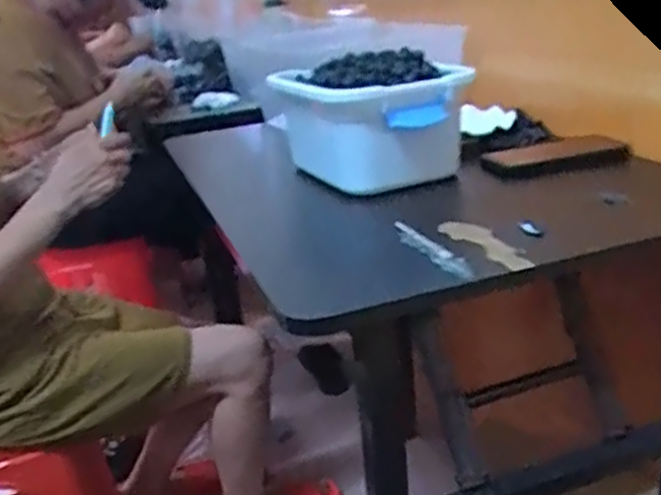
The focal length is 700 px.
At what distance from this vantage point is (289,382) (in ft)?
6.35

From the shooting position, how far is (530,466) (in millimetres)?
692

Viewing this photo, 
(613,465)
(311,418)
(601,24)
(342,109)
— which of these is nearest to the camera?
(613,465)

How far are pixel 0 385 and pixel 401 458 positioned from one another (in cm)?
59.8

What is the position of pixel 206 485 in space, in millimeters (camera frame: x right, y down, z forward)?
(-258, 493, 1450)

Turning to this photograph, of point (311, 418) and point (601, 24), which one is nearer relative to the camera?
point (601, 24)

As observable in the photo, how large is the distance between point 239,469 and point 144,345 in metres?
0.33

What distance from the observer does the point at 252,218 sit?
4.703 ft

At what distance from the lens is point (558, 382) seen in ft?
2.34

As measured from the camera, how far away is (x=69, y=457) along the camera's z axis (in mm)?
1376

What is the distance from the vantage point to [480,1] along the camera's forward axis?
3.489 ft

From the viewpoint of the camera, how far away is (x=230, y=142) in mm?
1343

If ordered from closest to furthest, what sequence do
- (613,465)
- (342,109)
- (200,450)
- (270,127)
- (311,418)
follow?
1. (613,465)
2. (342,109)
3. (270,127)
4. (200,450)
5. (311,418)

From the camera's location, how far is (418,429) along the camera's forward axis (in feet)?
2.13

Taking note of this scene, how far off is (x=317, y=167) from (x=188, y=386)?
414mm

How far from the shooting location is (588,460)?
2.306 feet

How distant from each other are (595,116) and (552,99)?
70 mm

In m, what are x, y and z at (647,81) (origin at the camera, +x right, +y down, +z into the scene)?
(0.455, -0.238, 1.005)

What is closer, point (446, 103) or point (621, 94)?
point (446, 103)

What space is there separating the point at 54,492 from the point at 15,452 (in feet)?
1.57

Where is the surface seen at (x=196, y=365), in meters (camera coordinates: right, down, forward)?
(-0.201, 0.177, 1.048)

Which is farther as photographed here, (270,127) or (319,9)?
(319,9)

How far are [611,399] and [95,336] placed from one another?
2.348 feet
